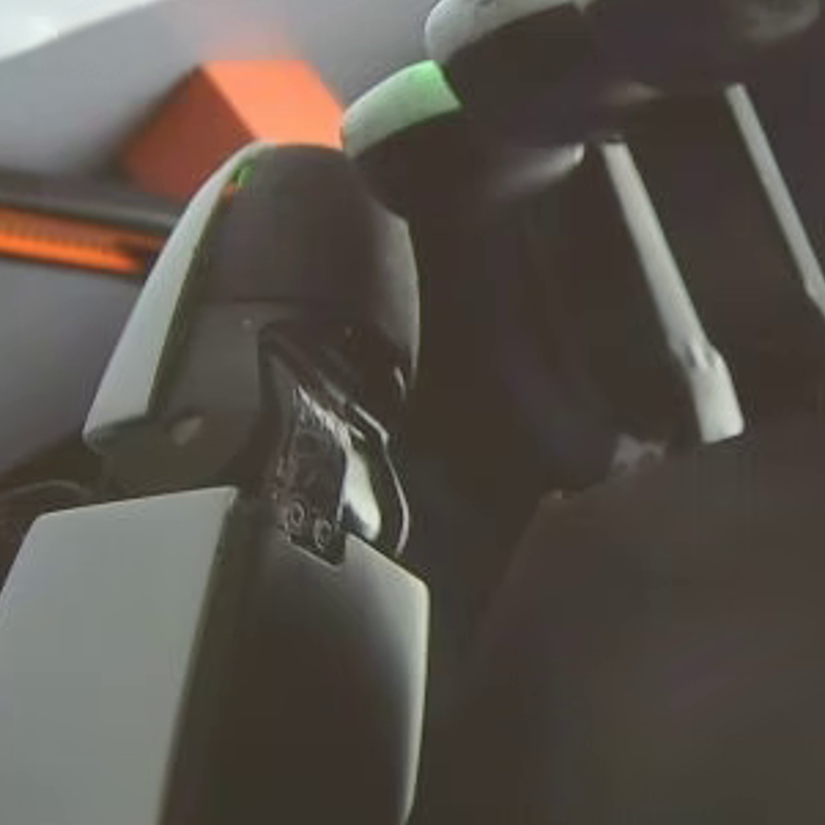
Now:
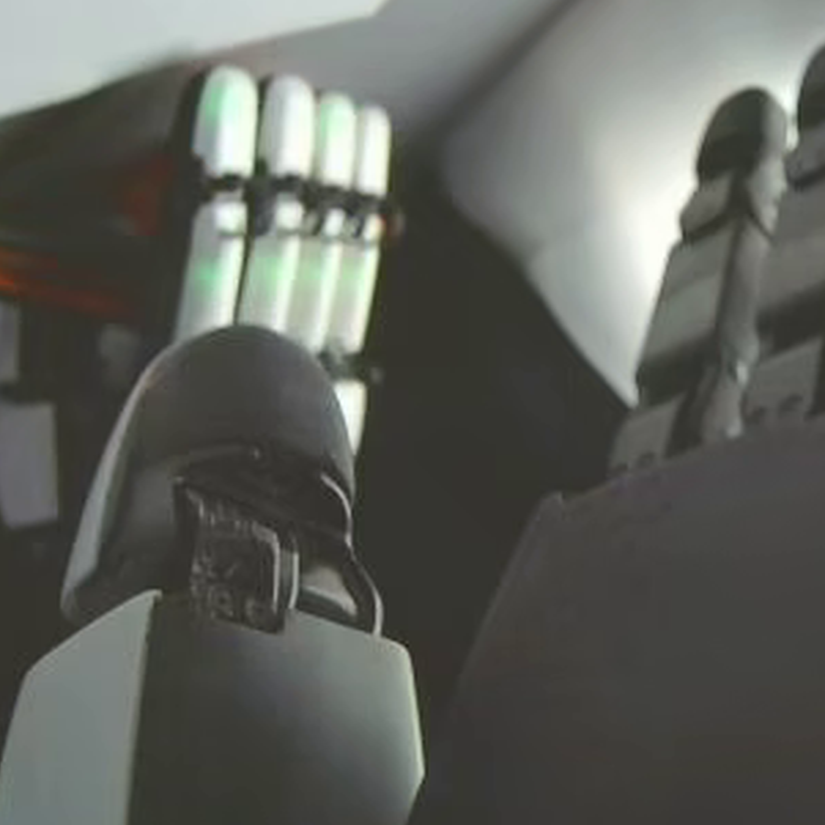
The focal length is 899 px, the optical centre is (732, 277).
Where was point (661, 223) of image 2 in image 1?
hidden
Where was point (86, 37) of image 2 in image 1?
out of view
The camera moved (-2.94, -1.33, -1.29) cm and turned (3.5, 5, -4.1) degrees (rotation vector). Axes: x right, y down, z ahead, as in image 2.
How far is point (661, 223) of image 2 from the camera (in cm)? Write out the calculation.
Same point in image 1: hidden, so can't triangulate
Depth ≈ 50.2 cm
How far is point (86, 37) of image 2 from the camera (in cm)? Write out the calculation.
Same point in image 1: out of view, so can't triangulate
Depth ≈ 22.9 cm
